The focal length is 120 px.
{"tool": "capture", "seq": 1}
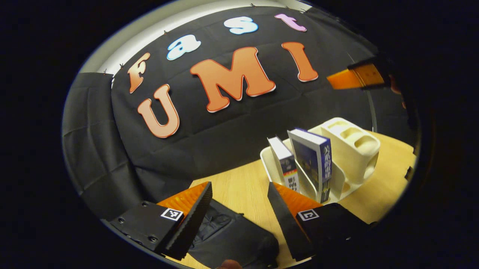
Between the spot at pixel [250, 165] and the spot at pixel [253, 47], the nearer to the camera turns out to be the spot at pixel [253, 47].
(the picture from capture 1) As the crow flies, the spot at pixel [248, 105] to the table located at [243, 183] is 0.44 m.
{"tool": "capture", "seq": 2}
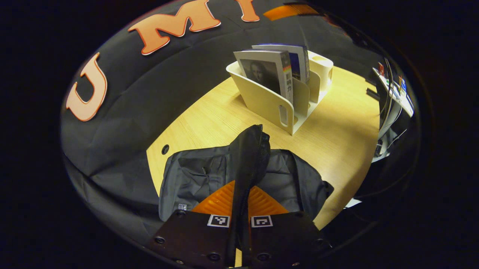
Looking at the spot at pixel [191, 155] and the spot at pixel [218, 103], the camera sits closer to the spot at pixel [191, 155].
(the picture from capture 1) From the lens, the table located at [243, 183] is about 0.55 m away.
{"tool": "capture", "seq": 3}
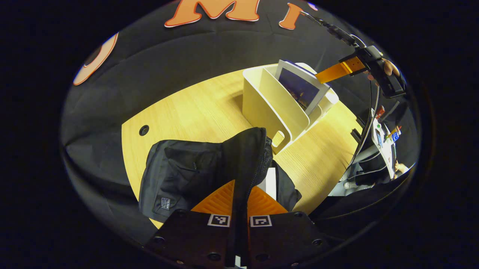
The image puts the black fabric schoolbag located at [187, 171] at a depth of 0.30 m.
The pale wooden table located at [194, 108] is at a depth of 0.47 m.
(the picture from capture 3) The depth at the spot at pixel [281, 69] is 0.29 m.
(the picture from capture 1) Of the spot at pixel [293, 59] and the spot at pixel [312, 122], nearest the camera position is the spot at pixel [293, 59].
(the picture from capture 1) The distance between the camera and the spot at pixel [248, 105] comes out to 0.58 m.
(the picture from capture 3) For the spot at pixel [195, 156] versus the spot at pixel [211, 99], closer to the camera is the spot at pixel [195, 156].
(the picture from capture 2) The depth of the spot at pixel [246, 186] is 0.11 m.
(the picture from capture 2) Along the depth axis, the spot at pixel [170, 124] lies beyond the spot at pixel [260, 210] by 0.52 m.
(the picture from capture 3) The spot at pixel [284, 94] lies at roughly 0.31 m from the camera.
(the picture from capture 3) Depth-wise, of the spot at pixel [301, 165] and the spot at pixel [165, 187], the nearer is the spot at pixel [165, 187].
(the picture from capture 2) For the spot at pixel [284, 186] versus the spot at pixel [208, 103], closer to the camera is the spot at pixel [284, 186].
